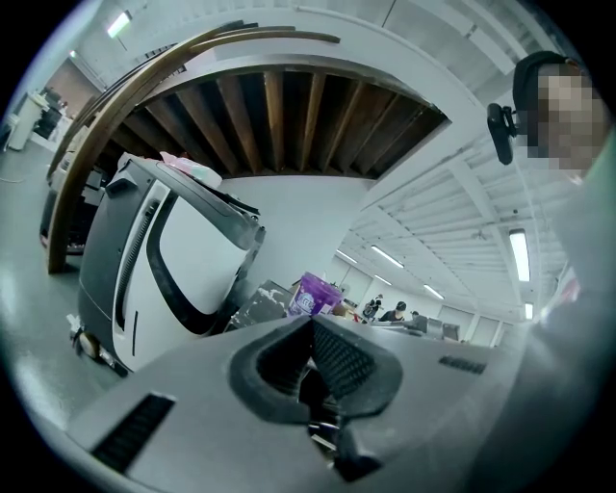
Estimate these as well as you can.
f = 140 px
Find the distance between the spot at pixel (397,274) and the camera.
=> Approximately 4.59 meters.
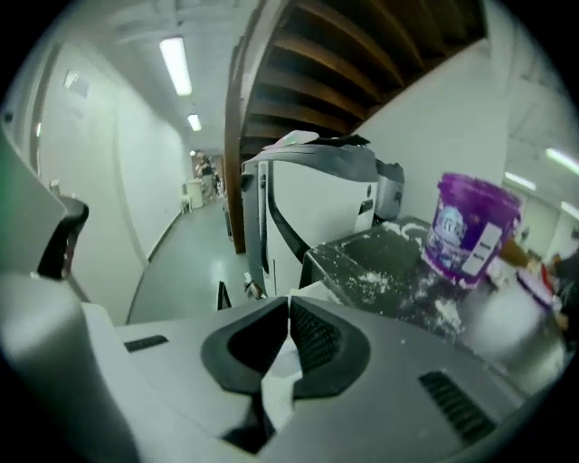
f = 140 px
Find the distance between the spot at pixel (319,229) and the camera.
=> Approximately 0.45 meters.
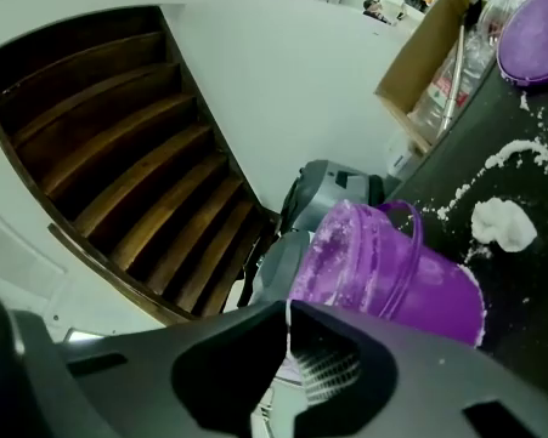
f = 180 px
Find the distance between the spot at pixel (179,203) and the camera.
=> Approximately 1.16 meters.
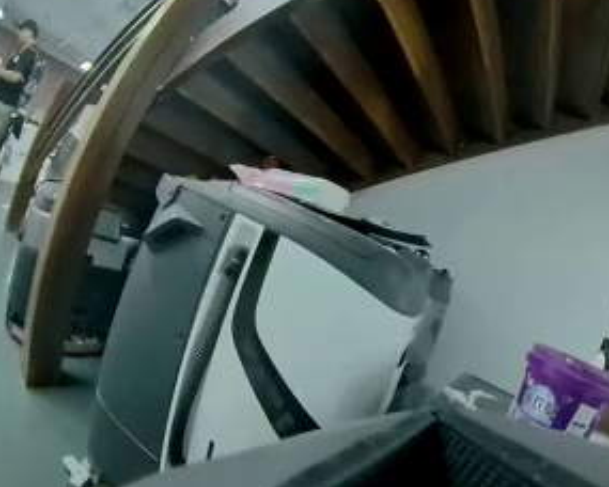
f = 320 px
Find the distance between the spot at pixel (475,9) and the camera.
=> Approximately 0.83 meters.
